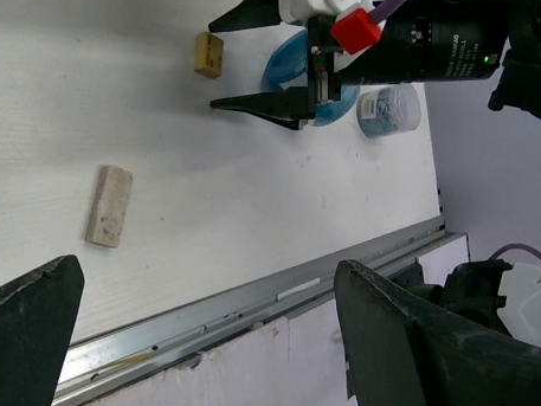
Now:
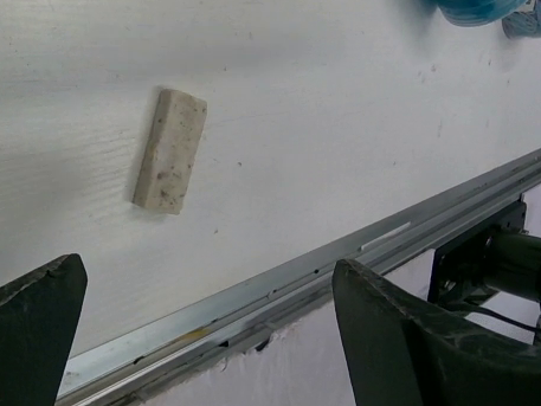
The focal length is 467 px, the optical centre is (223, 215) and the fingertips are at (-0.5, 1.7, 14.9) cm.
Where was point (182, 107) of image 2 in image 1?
[115, 175]
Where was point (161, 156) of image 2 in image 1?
[103, 207]
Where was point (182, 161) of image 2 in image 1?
[118, 210]
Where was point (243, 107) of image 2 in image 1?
[160, 179]
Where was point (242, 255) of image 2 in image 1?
[170, 288]
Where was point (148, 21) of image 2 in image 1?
[92, 126]
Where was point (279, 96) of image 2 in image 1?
[187, 174]
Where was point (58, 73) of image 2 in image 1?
[35, 155]
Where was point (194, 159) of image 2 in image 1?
[126, 210]
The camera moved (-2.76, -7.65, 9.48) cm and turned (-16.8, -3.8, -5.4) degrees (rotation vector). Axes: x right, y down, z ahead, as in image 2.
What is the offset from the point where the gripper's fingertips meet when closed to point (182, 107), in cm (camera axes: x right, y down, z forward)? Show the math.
Same point in image 1: (115, 175)
Lens distortion: small
Corrected for the turn = (115, 175) rotated by (16.8, 3.8, 5.4) degrees = (152, 21)
Shift in y = 21 − 107 = -86 px
Pixels from centre = 21 − 215 = -194 px
Depth = (focal length × move down − pixels from centre × move ahead) ÷ shift = (467 × (-7.65) − (-194) × 9.48) ÷ (-86) = (-3572.55 − (-1839.12)) ÷ (-86) = -1733.43 ÷ (-86) = 20.2 cm
Right of the camera = (x − centre x) × depth ÷ focal length = (182 − 223) × 20.2 ÷ 467 = -1.8 cm
Down from the camera = (y − centre y) × depth ÷ focal length = (107 − 215) × 20.2 ÷ 467 = -4.7 cm
Offset = (right, down, depth) − fingertips = (-1.8, -4.7, 20.2) − (-0.5, 1.7, 14.9) = (-1.3, -6.4, 5.3) cm
Between the fingers? no
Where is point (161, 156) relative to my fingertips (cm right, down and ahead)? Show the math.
Same point in image 1: (103, 207)
Lens distortion: small
Corrected for the turn = (103, 207) rotated by (16.8, 3.8, 5.4) degrees = (138, 56)
Shift in y = 56 − 156 = -100 px
Pixels from centre = 56 − 215 = -159 px
Depth = (focal length × move down − pixels from centre × move ahead) ÷ shift = (467 × (-7.65) − (-159) × 9.48) ÷ (-100) = (-3572.55 − (-1507.32)) ÷ (-100) = -2065.23 ÷ (-100) = 20.7 cm
Right of the camera = (x − centre x) × depth ÷ focal length = (161 − 223) × 20.7 ÷ 467 = -2.7 cm
Down from the camera = (y − centre y) × depth ÷ focal length = (156 − 215) × 20.7 ÷ 467 = -2.6 cm
Offset = (right, down, depth) − fingertips = (-2.7, -2.6, 20.7) − (-0.5, 1.7, 14.9) = (-2.2, -4.3, 5.8) cm
Between the fingers? no
